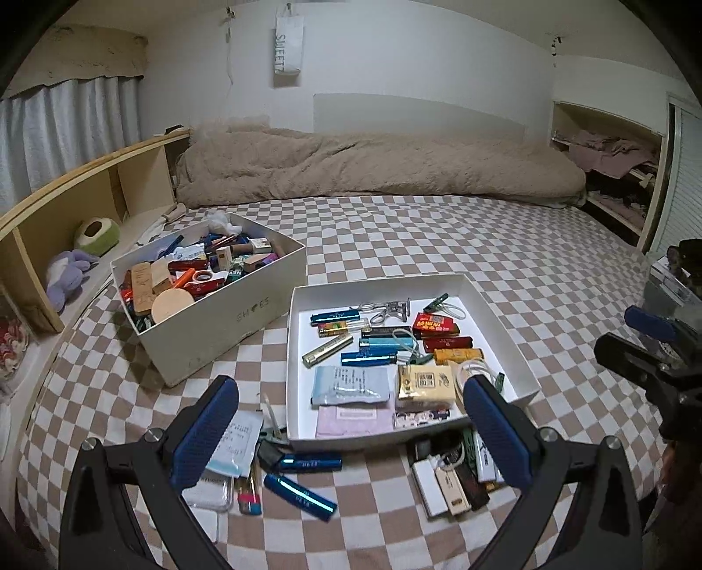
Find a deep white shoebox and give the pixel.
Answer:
[220,320]

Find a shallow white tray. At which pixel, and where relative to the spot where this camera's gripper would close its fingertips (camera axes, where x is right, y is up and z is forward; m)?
[497, 327], offset (0.232, -0.007, 0.242)

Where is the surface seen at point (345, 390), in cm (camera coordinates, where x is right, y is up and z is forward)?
(-0.4, -11.2, 32.0)

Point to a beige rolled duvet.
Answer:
(373,167)

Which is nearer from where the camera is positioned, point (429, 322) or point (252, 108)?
point (429, 322)

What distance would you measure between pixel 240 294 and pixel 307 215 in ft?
1.636

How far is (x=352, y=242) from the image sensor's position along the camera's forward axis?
659 millimetres

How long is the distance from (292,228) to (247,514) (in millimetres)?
677

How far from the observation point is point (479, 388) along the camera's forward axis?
9.3 centimetres

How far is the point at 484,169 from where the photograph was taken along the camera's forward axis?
89.5 centimetres

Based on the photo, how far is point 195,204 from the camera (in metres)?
0.830

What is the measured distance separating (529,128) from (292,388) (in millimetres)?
1739

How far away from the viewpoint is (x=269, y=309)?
439 mm

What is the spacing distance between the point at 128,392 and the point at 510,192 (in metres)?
1.341

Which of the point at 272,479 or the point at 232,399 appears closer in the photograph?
the point at 232,399

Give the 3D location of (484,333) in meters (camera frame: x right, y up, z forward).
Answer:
(0.227, -0.056, 0.409)

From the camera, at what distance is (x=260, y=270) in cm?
38.6

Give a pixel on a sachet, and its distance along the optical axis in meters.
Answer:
(235, 441), 0.250 meters

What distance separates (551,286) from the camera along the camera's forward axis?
52.1 centimetres

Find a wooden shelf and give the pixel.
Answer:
(88, 193)

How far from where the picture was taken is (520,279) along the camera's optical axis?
1.787ft

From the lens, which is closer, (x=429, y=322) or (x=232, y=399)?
(x=232, y=399)
